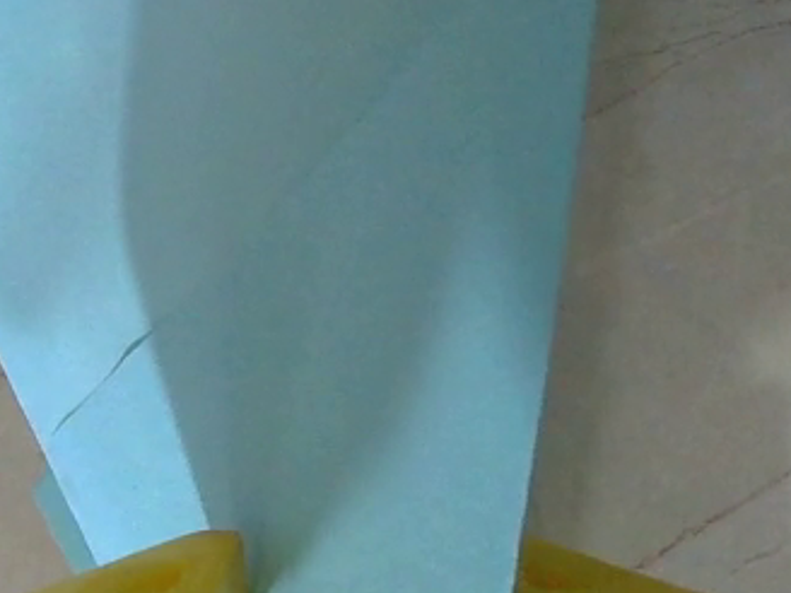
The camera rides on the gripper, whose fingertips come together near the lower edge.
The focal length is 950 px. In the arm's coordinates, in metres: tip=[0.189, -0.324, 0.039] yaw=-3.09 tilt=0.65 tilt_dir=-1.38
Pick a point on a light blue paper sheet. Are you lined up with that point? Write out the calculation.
Light blue paper sheet: at (235, 124)
Where the gripper would land if lowered straight down: (348, 583)
Offset right in the picture ≈ -0.011 m
Offset up in the picture ≈ 0.046 m
Picture right, in the arm's axes = (cos(yaw), sin(yaw)) = (cos(-3.09), sin(-3.09)) = (-0.999, -0.052)
Picture up, in the arm's axes = (-sin(yaw), cos(yaw)) = (0.052, -0.999)
Move = offset right × picture right + offset up × picture up = -0.011 × (-0.999, -0.052) + 0.046 × (0.052, -0.999) = (0.013, -0.045) m
Goal = tip + move = (0.189, -0.324) + (0.013, -0.045) = (0.202, -0.369) m
Distance to move = √(0.013² + (-0.045)²) = 0.047 m
Lined up (within 0.02 m)? 0.047 ≥ 0.02, so no
